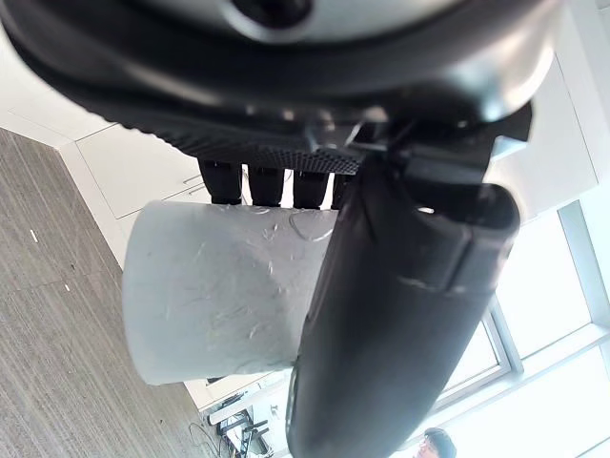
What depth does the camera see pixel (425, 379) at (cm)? approx. 6 cm
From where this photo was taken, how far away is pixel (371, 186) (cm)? approx. 5 cm
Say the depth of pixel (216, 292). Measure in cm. approx. 10 cm
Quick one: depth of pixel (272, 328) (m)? approx. 0.10 m
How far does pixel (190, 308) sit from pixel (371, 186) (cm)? approx. 7 cm
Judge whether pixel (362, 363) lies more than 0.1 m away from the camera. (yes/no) no
